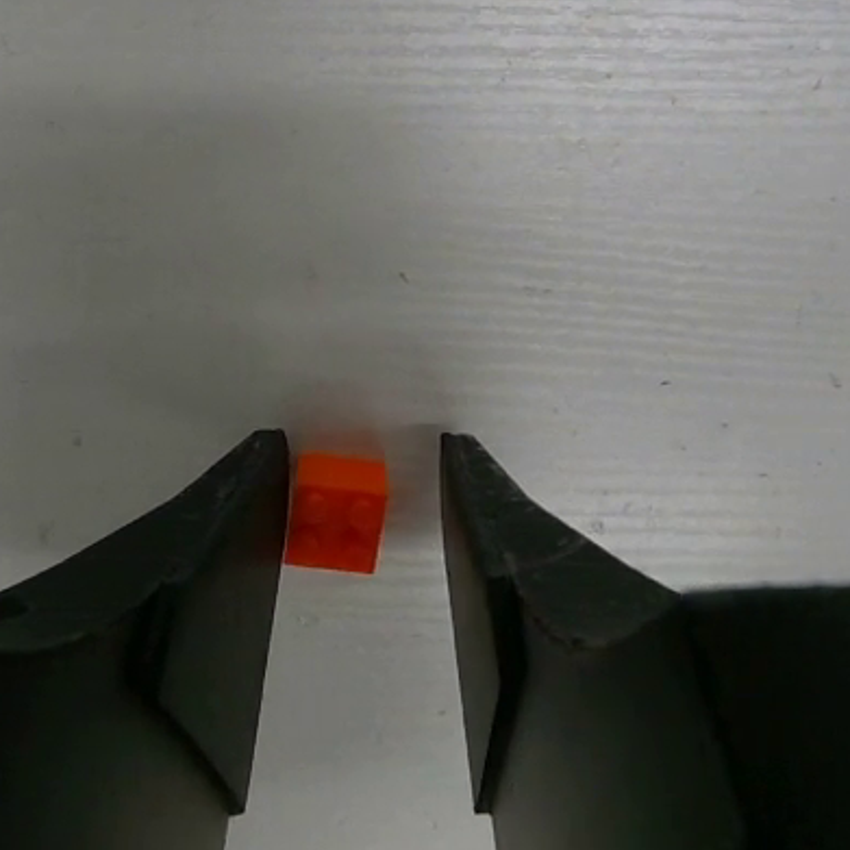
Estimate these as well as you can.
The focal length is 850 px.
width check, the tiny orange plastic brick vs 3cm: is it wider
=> no
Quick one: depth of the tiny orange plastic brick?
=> roughly 14.1cm
